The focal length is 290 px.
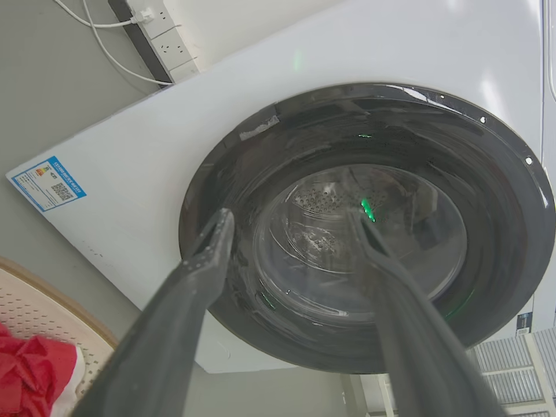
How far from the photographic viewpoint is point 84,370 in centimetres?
41.9

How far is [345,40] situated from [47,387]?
1.818ft

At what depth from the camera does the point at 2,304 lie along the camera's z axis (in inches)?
14.15

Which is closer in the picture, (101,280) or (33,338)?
(33,338)

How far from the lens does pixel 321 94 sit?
273mm

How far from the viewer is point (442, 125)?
0.267 metres

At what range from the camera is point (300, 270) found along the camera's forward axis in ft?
1.655

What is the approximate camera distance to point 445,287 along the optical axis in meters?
0.413

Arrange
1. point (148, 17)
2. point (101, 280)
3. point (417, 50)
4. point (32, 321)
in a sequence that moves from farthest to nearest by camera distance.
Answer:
point (148, 17) > point (101, 280) > point (32, 321) > point (417, 50)

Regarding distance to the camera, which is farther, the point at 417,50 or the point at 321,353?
the point at 321,353

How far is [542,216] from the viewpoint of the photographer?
1.002 ft

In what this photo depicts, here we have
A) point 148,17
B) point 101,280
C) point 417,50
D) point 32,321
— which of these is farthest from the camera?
point 148,17

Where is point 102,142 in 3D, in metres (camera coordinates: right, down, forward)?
(-0.231, -0.087, 0.380)

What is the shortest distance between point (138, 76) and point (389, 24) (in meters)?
0.842

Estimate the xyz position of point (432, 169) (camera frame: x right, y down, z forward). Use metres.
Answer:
(0.174, -0.044, 0.307)

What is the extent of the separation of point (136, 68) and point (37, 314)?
773mm

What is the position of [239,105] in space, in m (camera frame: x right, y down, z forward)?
(-0.043, -0.115, 0.314)

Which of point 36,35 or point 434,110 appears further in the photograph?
point 36,35

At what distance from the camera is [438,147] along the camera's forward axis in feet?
0.932

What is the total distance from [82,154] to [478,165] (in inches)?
19.59

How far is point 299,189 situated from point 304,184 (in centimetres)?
1.7

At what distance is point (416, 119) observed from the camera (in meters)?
0.269

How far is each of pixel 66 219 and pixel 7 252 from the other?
0.307 feet
